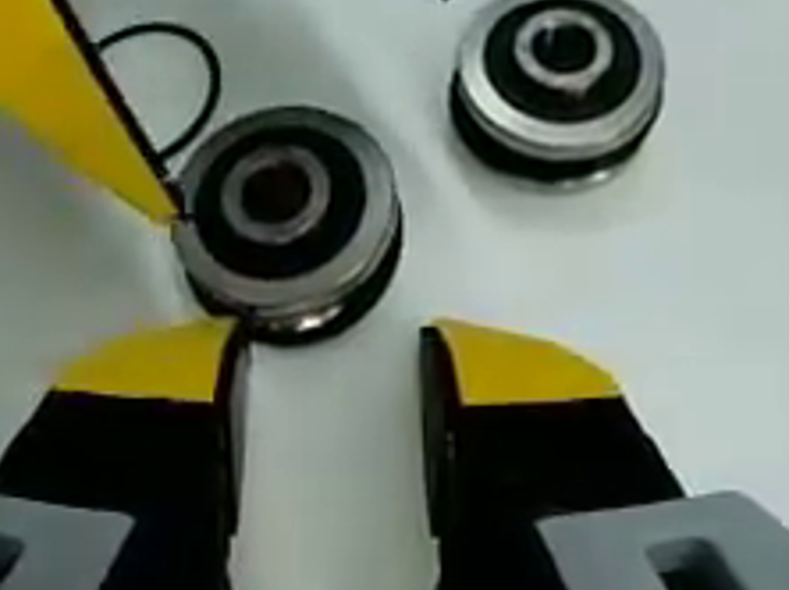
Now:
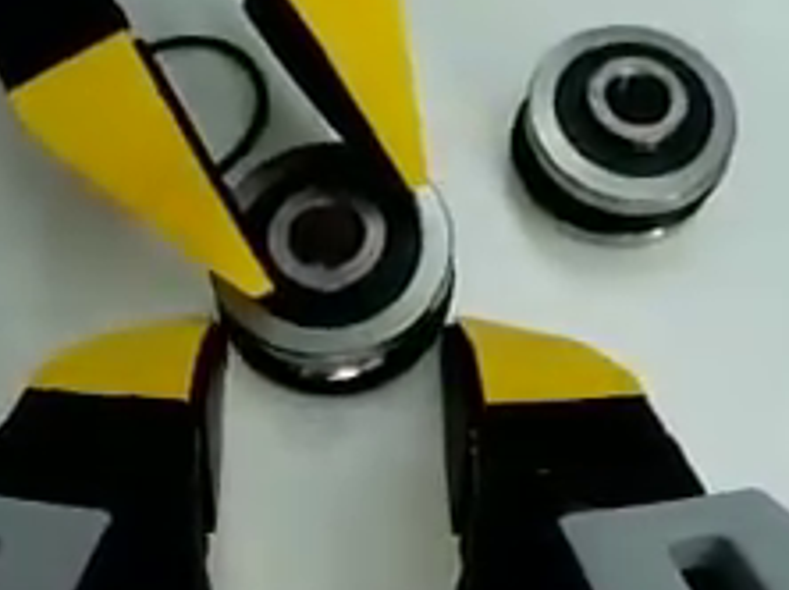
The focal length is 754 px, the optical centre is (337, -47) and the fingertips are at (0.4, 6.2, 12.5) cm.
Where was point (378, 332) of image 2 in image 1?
[327, 280]
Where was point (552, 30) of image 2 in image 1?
out of view
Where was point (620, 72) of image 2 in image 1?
[545, 25]
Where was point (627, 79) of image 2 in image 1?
[552, 31]
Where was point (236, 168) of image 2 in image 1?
[193, 140]
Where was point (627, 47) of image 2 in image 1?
[552, 1]
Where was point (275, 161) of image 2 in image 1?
[227, 129]
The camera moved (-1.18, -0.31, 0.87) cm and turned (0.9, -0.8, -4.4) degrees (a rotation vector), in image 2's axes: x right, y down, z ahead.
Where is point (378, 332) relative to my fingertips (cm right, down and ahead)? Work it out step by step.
In image 1: (327, 280)
Lens distortion: too large to triangulate
Depth by eye ≈ 10.8 cm
Right of the camera ≈ 0.7 cm
Down from the camera ≈ 6.0 cm
Offset = (right, down, depth) − fingertips = (0.7, 6.0, 10.8) − (0.4, 6.2, 12.5) = (0.3, -0.2, -1.7) cm
Between the fingers? yes
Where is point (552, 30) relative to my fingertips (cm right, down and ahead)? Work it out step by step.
In image 1: out of view, so can't triangulate
Depth by eye ≈ 17.2 cm
Right of the camera ≈ 5.1 cm
Down from the camera ≈ 1.8 cm
Offset = (right, down, depth) − fingertips = (5.1, 1.8, 17.2) − (0.4, 6.2, 12.5) = (4.7, -4.4, 4.7) cm
Between the fingers? no
